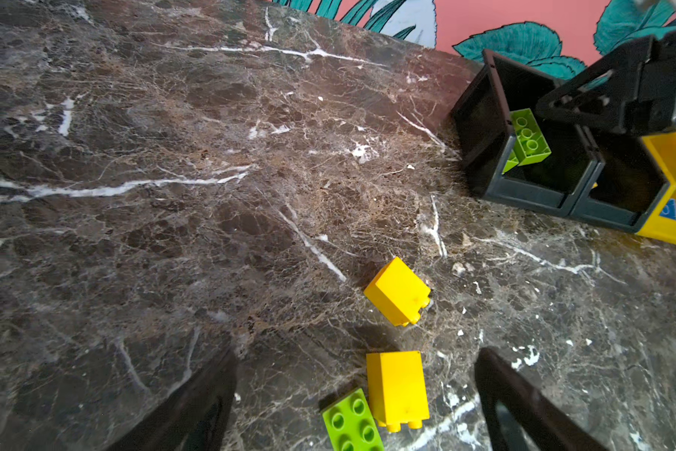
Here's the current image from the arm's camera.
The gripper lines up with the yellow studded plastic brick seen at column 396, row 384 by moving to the right.
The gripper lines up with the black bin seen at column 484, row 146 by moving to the right.
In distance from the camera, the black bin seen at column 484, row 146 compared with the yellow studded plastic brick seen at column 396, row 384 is farther.
